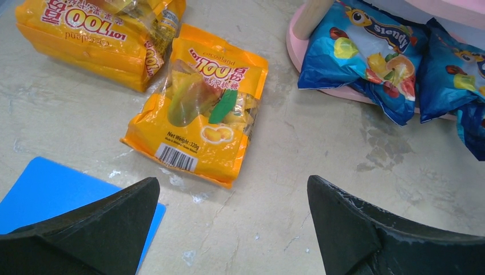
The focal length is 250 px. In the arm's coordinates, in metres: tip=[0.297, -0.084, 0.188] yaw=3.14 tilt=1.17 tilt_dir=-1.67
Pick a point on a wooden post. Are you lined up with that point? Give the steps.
Wooden post: at (310, 21)
Spot straight below the gripper: (207, 202)
Offset right in the image ≈ 0.123 m
Offset up in the image ≈ 0.240 m
Image right, in the arm's axes = (cos(yaw), sin(yaw)) = (cos(3.14), sin(3.14)) = (-1.000, 0.002)
Image up, in the arm's axes = (-sin(yaw), cos(yaw)) = (-0.002, -1.000)
Move = offset right × image right + offset up × image up = 0.123 × (-1.000, 0.002) + 0.240 × (-0.002, -1.000) = (-0.123, -0.240) m
Target = tip + move = (0.297, -0.084) + (-0.123, -0.240) = (0.174, -0.324) m
Distance to move = √((-0.123)² + (-0.240)²) = 0.270 m
Lined up (within 0.02 m)? 0.270 ≥ 0.02, so no
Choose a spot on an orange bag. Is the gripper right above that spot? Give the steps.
Orange bag: at (189, 131)
Spot straight below the gripper: (207, 202)
Offset right in the image ≈ -0.028 m
Offset up in the image ≈ 0.069 m
Image right, in the arm's axes = (cos(yaw), sin(yaw)) = (cos(3.14), sin(3.14)) = (-1.000, 0.002)
Image up, in the arm's axes = (-sin(yaw), cos(yaw)) = (-0.002, -1.000)
Move = offset right × image right + offset up × image up = -0.028 × (-1.000, 0.002) + 0.069 × (-0.002, -1.000) = (0.028, -0.069) m
Target = tip + move = (0.297, -0.084) + (0.028, -0.069) = (0.325, -0.153) m
Distance to move = √(0.028² + (-0.069)²) = 0.074 m
Lined up (within 0.02 m)? 0.074 ≥ 0.02, so no
